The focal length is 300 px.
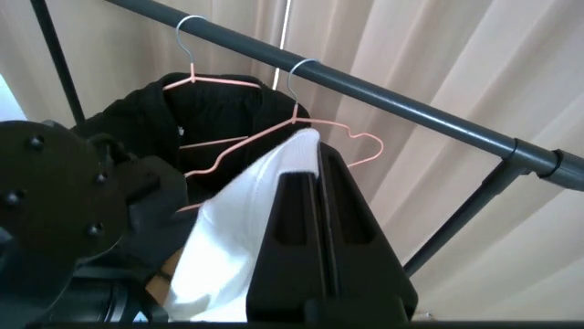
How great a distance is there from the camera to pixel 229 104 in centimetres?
52.3

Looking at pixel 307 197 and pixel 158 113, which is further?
pixel 158 113

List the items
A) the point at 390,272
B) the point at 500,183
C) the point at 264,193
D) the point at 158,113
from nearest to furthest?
the point at 390,272
the point at 264,193
the point at 500,183
the point at 158,113

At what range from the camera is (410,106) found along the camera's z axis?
1.074ft

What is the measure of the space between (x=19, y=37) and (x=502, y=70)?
63.27 inches

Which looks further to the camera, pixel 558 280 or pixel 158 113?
pixel 558 280

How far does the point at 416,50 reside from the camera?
2.278 ft

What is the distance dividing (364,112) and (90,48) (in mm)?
1008

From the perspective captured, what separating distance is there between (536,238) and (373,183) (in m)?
0.469

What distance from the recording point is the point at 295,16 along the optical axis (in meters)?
0.722

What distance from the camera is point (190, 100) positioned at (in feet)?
1.591

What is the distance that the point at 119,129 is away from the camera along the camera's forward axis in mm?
438

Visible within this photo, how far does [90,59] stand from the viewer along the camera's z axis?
3.649 ft

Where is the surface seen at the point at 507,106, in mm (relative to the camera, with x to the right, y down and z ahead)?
(497, -130, 669)

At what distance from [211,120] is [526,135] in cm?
69.4

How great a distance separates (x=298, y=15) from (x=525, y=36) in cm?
48.1

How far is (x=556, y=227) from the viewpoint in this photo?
0.780 m

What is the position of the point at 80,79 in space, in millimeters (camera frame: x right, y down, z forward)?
(-853, -341, 1203)

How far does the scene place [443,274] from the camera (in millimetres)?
1082

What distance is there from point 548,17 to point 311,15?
0.477 meters

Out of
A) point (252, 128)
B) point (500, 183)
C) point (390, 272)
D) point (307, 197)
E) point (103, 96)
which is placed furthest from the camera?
point (103, 96)

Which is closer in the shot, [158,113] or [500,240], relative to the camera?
[158,113]

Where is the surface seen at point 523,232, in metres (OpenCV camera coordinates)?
(0.663, 0.196, 0.832)
